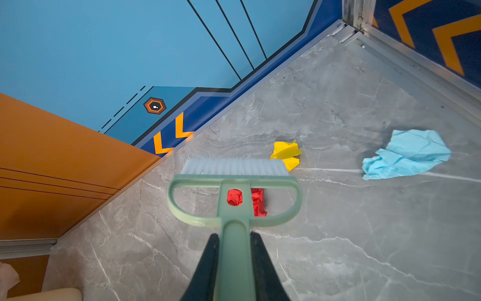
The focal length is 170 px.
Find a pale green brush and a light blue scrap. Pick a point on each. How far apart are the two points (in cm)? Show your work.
Pale green brush: pixel (238, 287), depth: about 6.1 cm
Light blue scrap: pixel (416, 149), depth: about 21.7 cm
Difference in the image plane: about 23.7 cm
Depth difference = 21.7 - 6.1 = 15.6 cm
Straight-line distance = sqrt(difference in the image plane^2 + depth difference^2) = sqrt(23.7^2 + 15.6^2) = 28.4 cm
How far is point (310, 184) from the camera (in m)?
0.271
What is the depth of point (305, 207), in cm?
26.3
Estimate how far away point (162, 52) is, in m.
0.311
